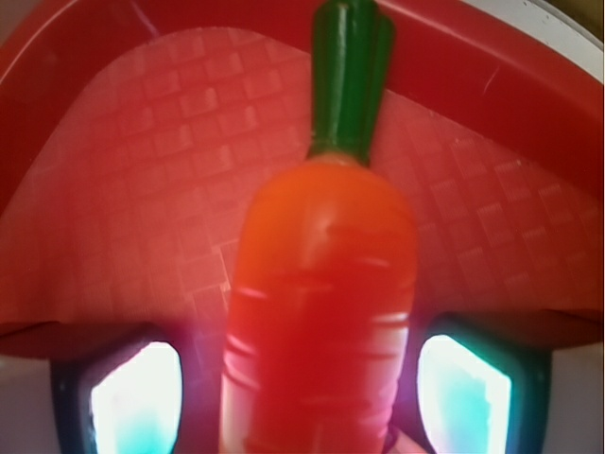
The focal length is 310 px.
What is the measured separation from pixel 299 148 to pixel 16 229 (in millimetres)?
77

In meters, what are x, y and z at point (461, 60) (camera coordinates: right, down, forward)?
(0.040, -0.039, 0.067)

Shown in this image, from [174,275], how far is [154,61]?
2.35 inches

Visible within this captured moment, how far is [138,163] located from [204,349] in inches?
1.94

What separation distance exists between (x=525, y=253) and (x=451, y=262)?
1.9 centimetres

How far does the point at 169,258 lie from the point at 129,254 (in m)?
0.010

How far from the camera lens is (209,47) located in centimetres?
8.4

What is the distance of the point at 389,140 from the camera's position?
77mm

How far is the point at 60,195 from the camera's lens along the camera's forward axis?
0.078 meters

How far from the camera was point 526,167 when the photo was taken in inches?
2.95

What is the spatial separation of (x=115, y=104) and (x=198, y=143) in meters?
0.027

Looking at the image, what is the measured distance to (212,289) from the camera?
7.3 centimetres

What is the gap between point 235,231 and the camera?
0.075m

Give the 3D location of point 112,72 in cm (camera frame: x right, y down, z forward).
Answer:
(-4.9, -4.5, 8.3)

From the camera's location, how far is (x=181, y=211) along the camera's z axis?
76mm

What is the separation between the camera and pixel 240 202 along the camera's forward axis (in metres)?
0.076

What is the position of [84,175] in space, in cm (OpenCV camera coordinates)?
(-5.3, -1.5, 7.9)

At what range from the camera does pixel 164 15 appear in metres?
0.081
